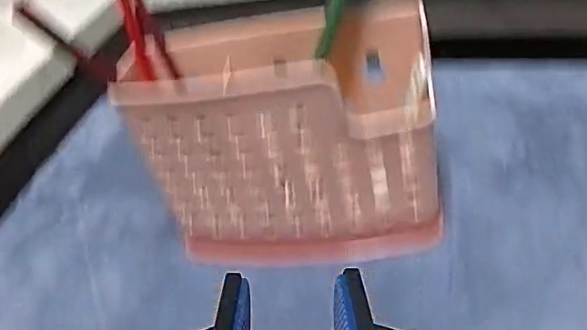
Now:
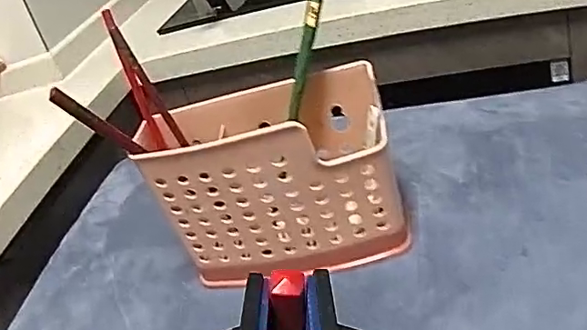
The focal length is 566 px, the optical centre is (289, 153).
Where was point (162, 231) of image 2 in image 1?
[145, 182]
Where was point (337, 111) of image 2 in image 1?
[373, 58]
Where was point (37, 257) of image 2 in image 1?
[8, 195]
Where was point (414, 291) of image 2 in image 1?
[442, 295]
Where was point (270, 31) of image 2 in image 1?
out of view
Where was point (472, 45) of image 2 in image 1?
[517, 7]
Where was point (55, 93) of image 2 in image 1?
[19, 7]
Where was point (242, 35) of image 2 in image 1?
out of view
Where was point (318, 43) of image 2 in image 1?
out of view
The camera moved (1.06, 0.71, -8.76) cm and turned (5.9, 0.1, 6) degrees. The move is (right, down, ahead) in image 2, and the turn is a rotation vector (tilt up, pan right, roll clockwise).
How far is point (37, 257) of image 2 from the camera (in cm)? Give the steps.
Match in image 1: (8, 195)
Lens distortion: too large to triangulate
Estimated depth ≈ 66.1 cm
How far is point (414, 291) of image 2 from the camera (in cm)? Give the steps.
Match in image 1: (442, 295)
Lens distortion: too large to triangulate
Estimated depth ≈ 41.2 cm
